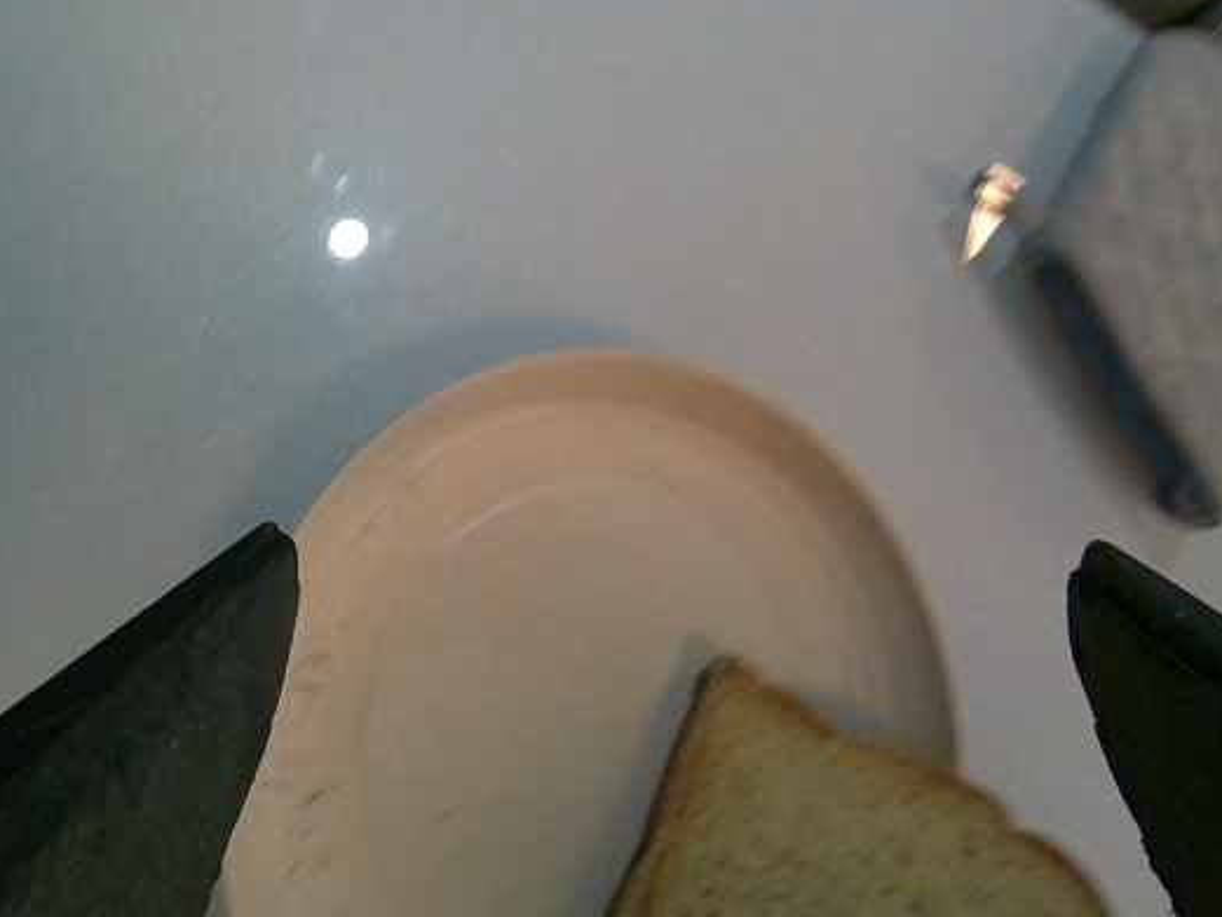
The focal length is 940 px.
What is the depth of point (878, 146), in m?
0.42
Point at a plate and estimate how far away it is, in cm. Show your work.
Location: (550, 592)
Edge pixels: (430, 402), (623, 866)
Span in the image = sqrt((623 - 430)^2 + (866 - 402)^2) = 503 px
Real span ≈ 14.4 cm
Distance from the camera = focal length * real span / span in the image = 940 * 14.4 / 503 = 26.9 cm
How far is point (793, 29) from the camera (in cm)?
42.9
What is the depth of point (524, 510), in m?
0.29
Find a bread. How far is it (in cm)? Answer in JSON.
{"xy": [829, 833], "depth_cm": 25.6}
